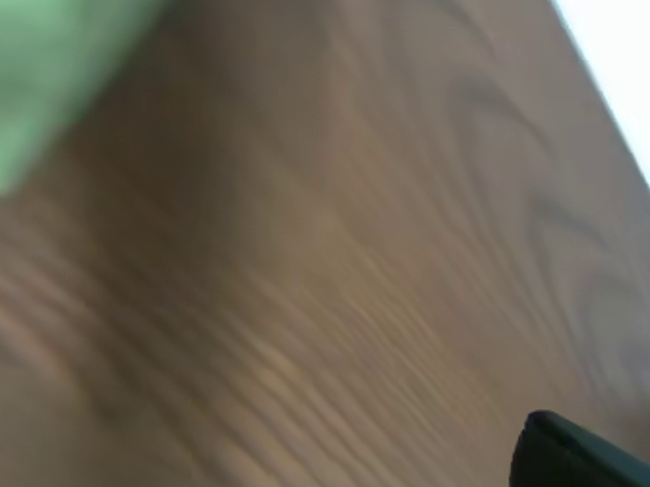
Ranking the spot at pixel 115,256 and the spot at pixel 525,80 by distance from the camera, which comes out farther?
[A] the spot at pixel 525,80
[B] the spot at pixel 115,256
-> A
What's the distance to the spot at pixel 217,364 from the camera position?
[A] 14.5 centimetres
[B] 7.2 centimetres
[C] 29.3 centimetres
-> C
Depth estimate for the spot at pixel 505,428, please.
[A] 85.7 centimetres
[B] 46.4 centimetres
[C] 292.4 centimetres
[D] 158.3 centimetres
-> B
What distance is the spot at pixel 457,373 from the camera at?
[A] 21.0 centimetres
[B] 41.7 centimetres
[C] 82.7 centimetres
-> B
Compute the depth of the spot at pixel 320,364 in camera coordinates.
[A] 33.7 centimetres
[B] 155.8 centimetres
[C] 72.4 centimetres
[D] 15.7 centimetres
-> A
Find the distance between the spot at pixel 432,244 and the camera.
[A] 37.9 centimetres
[B] 73.6 centimetres
-> A
